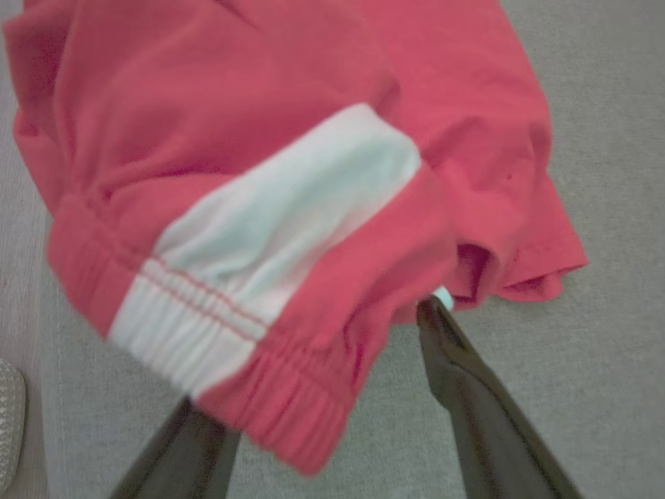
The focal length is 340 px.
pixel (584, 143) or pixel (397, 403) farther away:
pixel (584, 143)
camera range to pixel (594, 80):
23.3 cm
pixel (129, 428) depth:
18.2 cm
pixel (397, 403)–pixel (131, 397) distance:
14.3 cm
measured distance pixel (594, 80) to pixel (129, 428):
36.1 cm
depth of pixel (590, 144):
22.9 cm
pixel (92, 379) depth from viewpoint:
18.9 cm
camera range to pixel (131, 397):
18.7 cm
